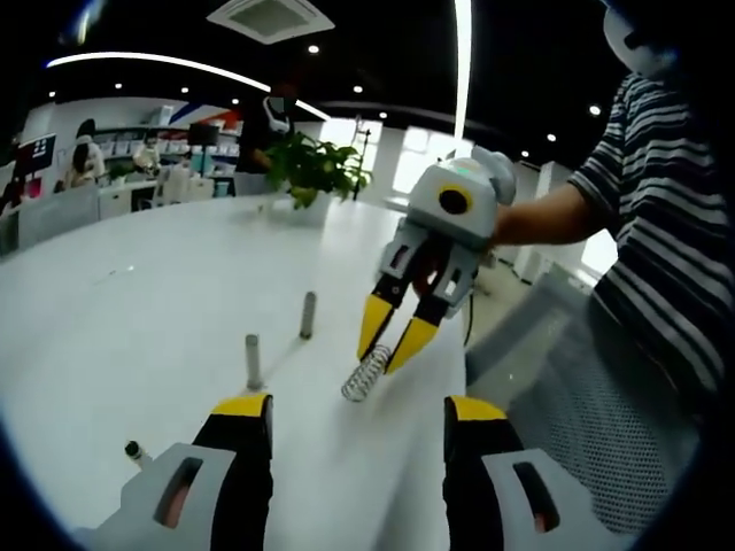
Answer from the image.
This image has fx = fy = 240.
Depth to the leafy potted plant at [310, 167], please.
The camera is 72.2 cm from the leafy potted plant at [310, 167].
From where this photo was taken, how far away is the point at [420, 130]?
416.8 cm.
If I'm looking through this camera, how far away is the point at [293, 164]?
It's roughly 71.6 cm from the lens.
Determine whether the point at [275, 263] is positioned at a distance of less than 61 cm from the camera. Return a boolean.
True
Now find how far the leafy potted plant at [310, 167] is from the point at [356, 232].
28.7 cm or so.
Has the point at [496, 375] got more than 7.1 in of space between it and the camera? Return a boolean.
True
